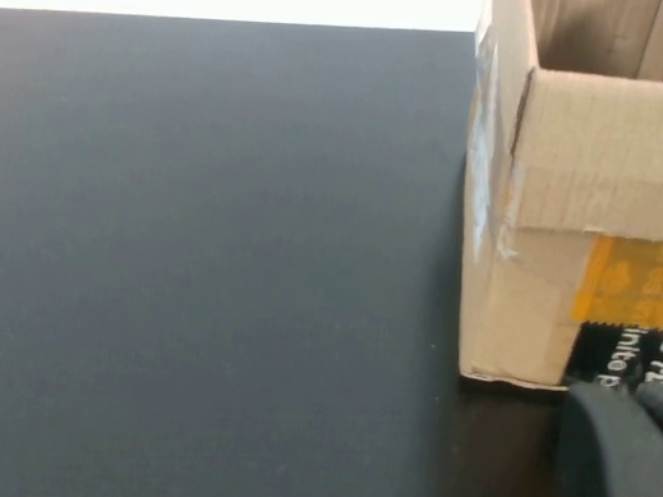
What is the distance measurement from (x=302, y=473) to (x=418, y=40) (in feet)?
1.256

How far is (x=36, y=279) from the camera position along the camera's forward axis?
35.8 cm

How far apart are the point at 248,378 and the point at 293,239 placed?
0.306 feet

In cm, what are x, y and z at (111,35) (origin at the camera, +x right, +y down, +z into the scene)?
(-15.7, -15.2, 56.6)

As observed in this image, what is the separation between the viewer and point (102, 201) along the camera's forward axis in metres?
0.407

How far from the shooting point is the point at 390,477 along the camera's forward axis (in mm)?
279

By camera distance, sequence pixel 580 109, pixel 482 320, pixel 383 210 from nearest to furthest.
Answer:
1. pixel 580 109
2. pixel 482 320
3. pixel 383 210

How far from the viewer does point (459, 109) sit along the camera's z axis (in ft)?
1.619

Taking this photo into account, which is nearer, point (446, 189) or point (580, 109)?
point (580, 109)

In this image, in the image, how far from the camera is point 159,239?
38.3 cm

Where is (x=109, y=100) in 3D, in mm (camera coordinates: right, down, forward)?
(-139, -92, 491)

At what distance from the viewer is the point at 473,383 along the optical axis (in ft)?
1.030

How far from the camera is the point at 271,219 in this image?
1.307 feet

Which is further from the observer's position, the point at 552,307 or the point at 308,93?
the point at 308,93

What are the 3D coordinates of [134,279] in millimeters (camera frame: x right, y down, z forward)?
(-91, 14, 360)

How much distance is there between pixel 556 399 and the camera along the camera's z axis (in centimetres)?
30.9

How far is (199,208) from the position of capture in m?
0.404

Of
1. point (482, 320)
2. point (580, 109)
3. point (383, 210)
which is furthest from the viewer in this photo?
point (383, 210)

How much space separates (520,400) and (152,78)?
1.087 ft

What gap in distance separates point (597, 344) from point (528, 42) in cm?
12.2

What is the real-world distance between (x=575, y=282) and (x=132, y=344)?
0.594ft

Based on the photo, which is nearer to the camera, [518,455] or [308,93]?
[518,455]

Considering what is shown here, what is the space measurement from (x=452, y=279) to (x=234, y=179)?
0.137 metres
